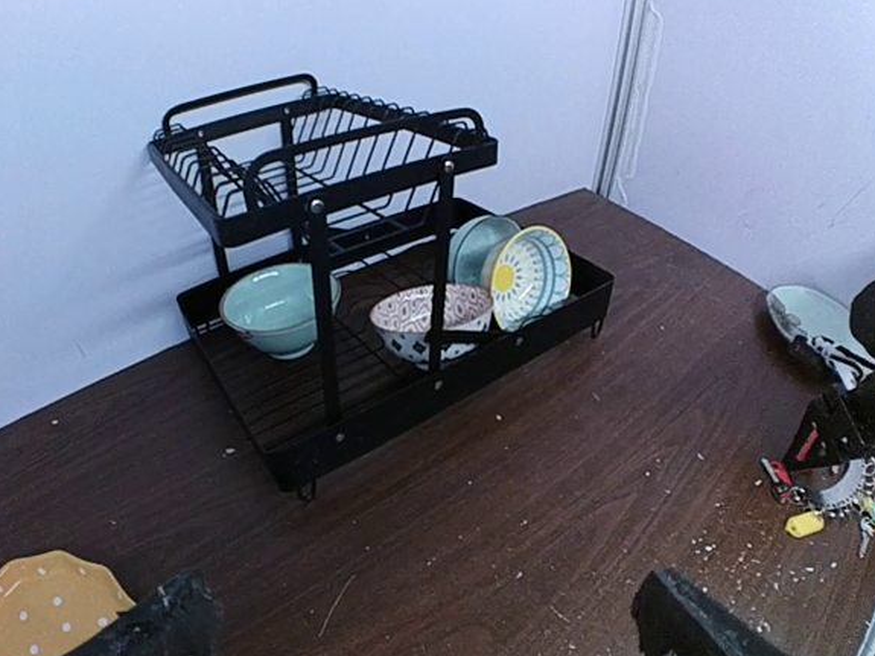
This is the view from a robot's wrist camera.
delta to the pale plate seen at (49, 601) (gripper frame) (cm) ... 29.9 left, 22.3 down, 11.3 forward
